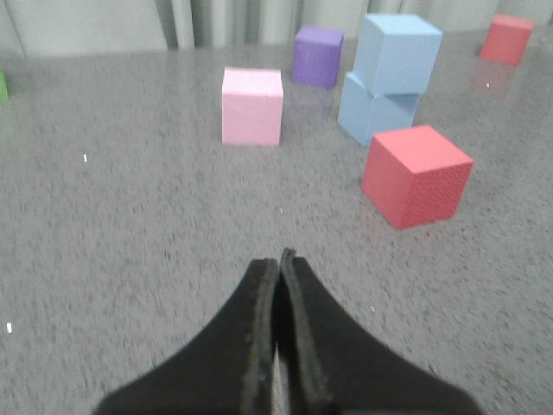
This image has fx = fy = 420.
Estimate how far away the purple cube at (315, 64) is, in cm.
56.7
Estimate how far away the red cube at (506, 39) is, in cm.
65.1
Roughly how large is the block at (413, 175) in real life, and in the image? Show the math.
Real size ≈ 9.8 cm
Opposite edges: (395, 226), (431, 127)
Size in pixels = √((431 - 395)² + (226 - 127)²) = 105 px
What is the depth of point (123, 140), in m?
0.452
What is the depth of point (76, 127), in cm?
46.7
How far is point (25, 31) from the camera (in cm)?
59.3
